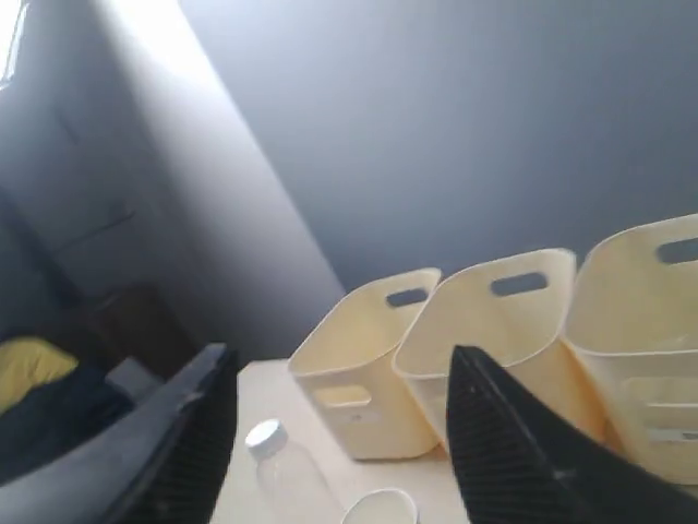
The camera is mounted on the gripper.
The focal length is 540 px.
how should u move the fingers to reach the white cap (side, height, depth)
[A] left 7cm; down 28cm; forward 31cm [B] right 7cm; down 28cm; forward 31cm [C] right 7cm; up 28cm; forward 31cm [D] left 7cm; up 28cm; forward 31cm
Answer:
A
